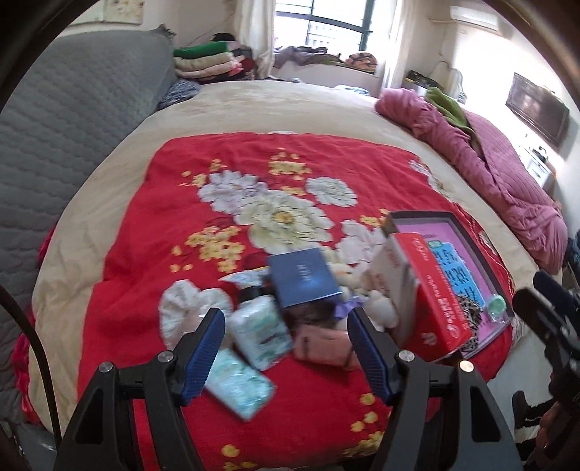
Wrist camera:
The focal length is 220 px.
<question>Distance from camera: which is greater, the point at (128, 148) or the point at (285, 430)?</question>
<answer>point at (128, 148)</answer>
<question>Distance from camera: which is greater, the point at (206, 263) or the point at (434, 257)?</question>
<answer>point at (206, 263)</answer>
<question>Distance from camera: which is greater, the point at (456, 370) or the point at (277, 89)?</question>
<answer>point at (277, 89)</answer>
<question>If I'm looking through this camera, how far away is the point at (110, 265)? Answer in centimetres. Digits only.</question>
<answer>29.1</answer>
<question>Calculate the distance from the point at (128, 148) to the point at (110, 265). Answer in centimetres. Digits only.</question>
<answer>52.7</answer>
